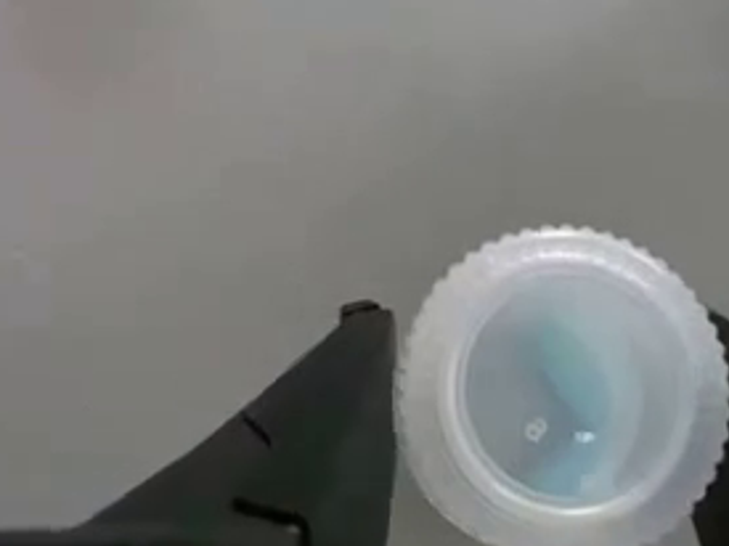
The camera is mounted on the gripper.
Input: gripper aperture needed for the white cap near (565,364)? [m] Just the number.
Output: 0.032
